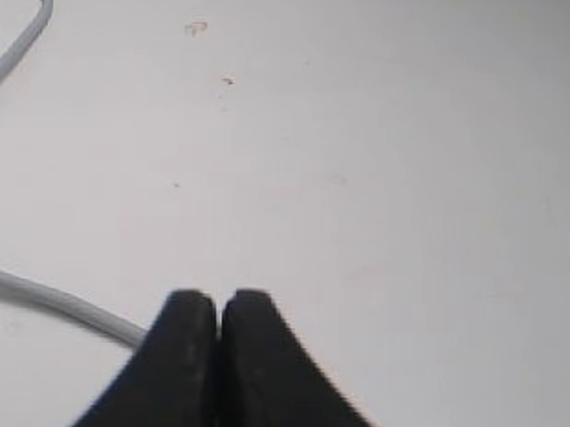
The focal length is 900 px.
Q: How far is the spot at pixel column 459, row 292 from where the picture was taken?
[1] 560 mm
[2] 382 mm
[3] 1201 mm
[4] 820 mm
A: 2
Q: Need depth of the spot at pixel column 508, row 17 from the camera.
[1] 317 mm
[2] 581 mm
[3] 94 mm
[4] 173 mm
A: 2
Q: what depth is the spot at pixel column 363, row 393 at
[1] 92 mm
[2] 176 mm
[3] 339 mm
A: 3
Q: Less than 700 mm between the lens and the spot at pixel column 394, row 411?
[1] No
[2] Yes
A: 2
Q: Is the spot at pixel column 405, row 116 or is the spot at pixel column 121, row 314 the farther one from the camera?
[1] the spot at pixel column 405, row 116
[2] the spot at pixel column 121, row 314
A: 1
